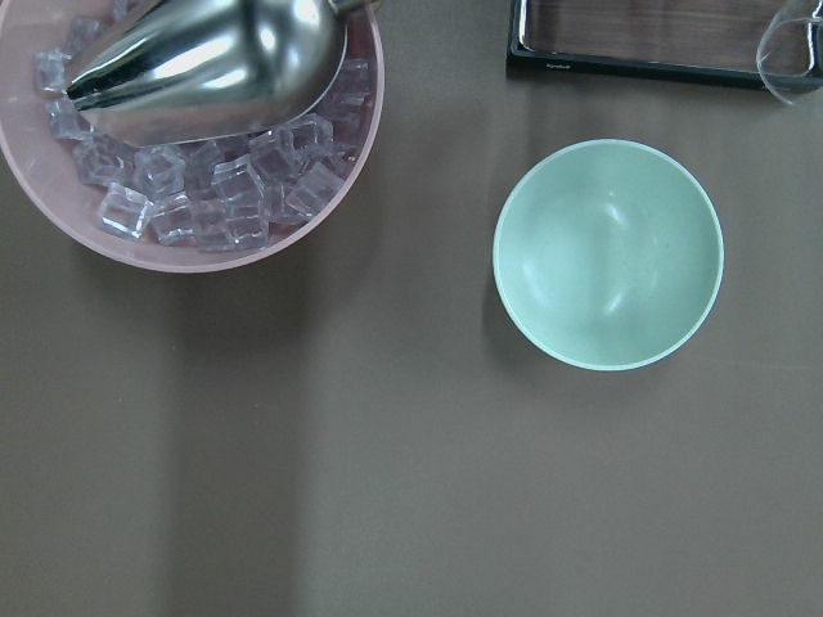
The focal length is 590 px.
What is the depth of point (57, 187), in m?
0.322
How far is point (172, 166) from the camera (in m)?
0.338
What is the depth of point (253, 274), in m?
0.397
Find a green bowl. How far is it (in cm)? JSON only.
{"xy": [610, 238], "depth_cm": 39.5}
